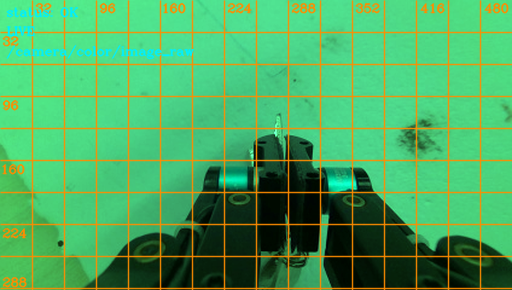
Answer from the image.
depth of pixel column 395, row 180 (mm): 139
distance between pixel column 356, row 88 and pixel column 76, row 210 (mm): 164
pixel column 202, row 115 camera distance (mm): 145
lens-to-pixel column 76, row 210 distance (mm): 133
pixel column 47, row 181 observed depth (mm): 136
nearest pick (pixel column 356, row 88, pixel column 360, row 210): pixel column 360, row 210
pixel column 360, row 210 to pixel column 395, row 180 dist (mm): 86
